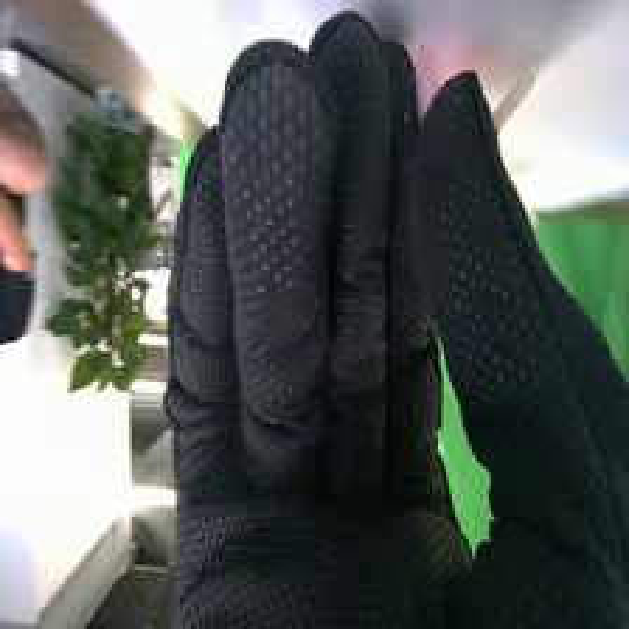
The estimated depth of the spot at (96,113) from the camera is 2.403m.
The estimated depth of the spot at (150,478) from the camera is 3.081m.
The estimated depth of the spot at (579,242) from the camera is 1.160m.
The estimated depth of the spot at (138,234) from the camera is 2.495m.
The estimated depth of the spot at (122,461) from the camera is 3.030m.
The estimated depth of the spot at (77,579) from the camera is 2.546m.
